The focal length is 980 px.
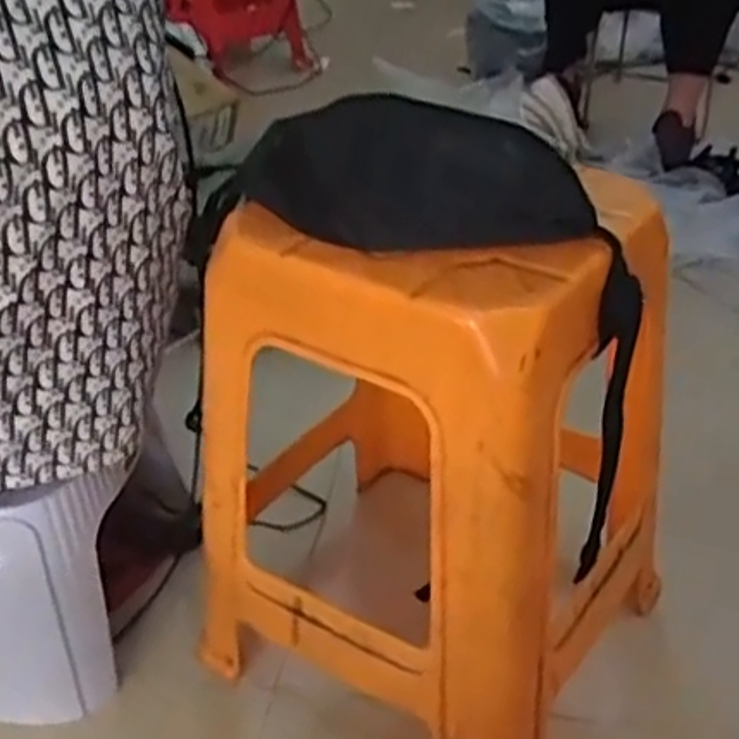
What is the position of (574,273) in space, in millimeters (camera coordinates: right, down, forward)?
(146, -69, 697)

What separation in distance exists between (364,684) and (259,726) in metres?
0.184

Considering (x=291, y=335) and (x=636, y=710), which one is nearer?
(x=291, y=335)

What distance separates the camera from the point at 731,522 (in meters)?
1.161

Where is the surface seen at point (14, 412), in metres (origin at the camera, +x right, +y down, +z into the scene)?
(-0.289, 0.035, 0.800)

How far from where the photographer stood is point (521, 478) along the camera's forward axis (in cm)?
69.6

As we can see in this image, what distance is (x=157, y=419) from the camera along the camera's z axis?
3.724ft

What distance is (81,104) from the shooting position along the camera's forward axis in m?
0.704

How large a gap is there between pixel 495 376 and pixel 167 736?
553 mm

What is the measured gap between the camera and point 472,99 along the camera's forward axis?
195.3 centimetres

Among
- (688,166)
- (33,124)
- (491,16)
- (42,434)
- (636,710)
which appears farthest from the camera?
(491,16)

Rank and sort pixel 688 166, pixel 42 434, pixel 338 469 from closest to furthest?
pixel 42 434 < pixel 338 469 < pixel 688 166

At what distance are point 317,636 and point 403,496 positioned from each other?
45.3cm

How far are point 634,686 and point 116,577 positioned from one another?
0.553 meters

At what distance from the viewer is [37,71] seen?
677mm

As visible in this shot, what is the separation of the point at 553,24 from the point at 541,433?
71.65 inches

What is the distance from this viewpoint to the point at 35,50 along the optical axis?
676mm

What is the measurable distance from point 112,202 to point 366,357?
234mm

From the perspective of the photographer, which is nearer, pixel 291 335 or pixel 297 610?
pixel 291 335

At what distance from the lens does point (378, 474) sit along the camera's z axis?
1.279 meters

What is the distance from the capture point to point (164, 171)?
0.809 meters

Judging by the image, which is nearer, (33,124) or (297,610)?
(33,124)

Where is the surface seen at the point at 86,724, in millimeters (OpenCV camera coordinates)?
(-277, 348, 952)
